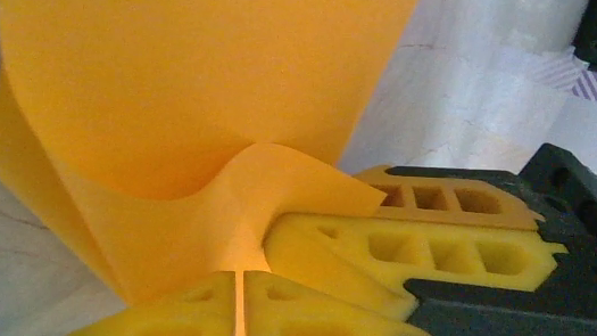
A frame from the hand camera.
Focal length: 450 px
gripper axis vs the sheet seen at (220, 22): inside 4 cm? Yes or no?
Answer: no
Is the sheet seen at (220, 22) beyond where the jaws end up after a 2 cm advance along their pointing direction? Yes or no?
Answer: no
